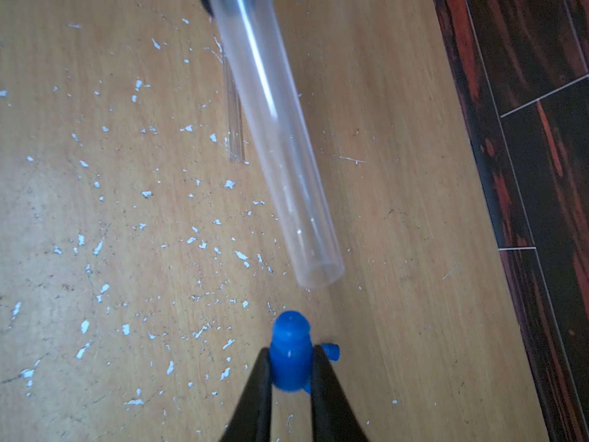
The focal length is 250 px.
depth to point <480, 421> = 37 cm
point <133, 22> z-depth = 25 cm
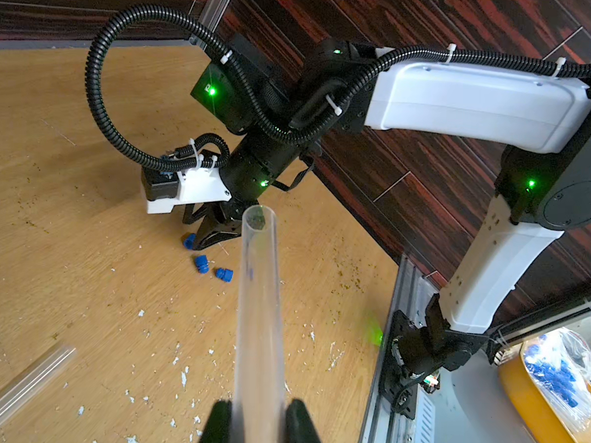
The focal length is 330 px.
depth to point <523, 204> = 39 cm
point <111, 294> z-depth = 34 cm
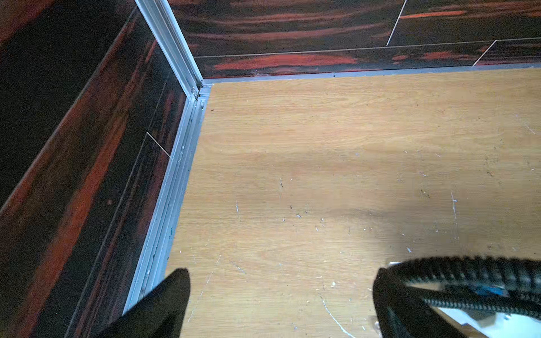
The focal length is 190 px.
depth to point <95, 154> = 27 cm
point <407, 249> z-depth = 27 cm
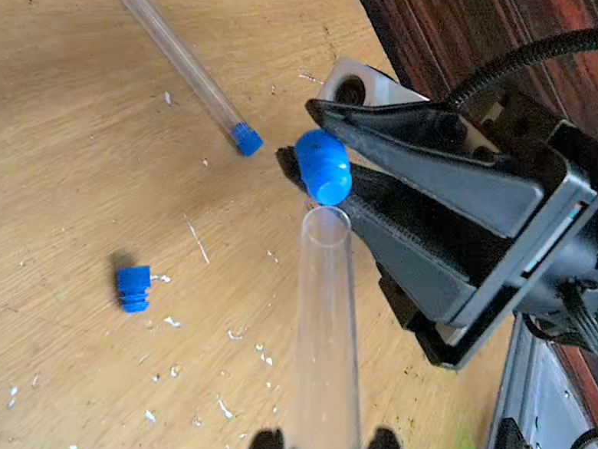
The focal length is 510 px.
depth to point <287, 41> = 45 cm
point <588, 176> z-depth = 18 cm
